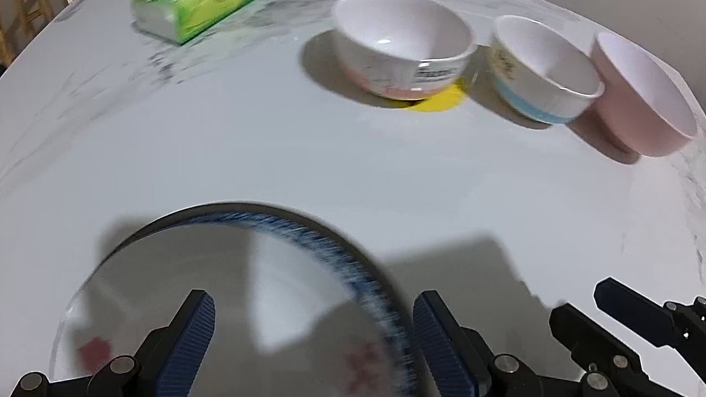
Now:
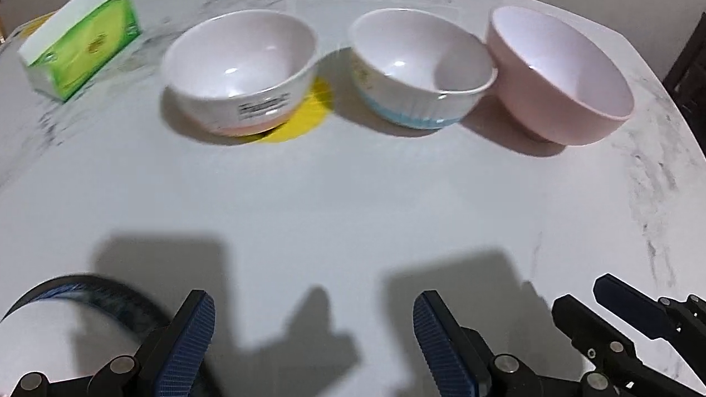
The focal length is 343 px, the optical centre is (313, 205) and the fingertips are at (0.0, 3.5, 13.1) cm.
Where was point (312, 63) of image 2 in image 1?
[474, 47]
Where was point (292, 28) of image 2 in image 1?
[440, 14]
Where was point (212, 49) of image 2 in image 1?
[371, 17]
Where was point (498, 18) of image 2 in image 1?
[602, 40]
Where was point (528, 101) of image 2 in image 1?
[620, 113]
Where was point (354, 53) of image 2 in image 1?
[501, 47]
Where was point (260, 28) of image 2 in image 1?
[411, 8]
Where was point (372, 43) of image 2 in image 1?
[512, 42]
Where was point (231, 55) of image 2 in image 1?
[386, 26]
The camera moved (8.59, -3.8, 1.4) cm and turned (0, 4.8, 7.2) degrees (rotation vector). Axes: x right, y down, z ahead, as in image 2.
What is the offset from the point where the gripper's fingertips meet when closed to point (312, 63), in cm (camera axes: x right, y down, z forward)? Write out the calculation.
Same point in image 1: (474, 47)
Lens distortion: too large to triangulate
Depth by eye ~ 20.9 cm
Right of the camera ~ -0.1 cm
Down from the camera ~ -9.3 cm
From the fingertips = (right, down, depth) - fingertips = (-0.1, -9.3, 20.9) - (0.0, 3.5, 13.1) = (-0.1, -12.8, 7.8) cm
Would closing now pinch that exact spot? no
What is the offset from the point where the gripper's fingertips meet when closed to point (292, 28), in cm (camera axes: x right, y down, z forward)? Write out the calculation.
Same point in image 1: (440, 14)
Lens distortion: too large to triangulate
Depth by eye ~ 24.5 cm
Right of the camera ~ -1.7 cm
Down from the camera ~ -14.1 cm
From the fingertips = (right, down, depth) - fingertips = (-1.7, -14.1, 24.5) - (0.0, 3.5, 13.1) = (-1.7, -17.6, 11.4) cm
Would closing now pinch that exact spot? no
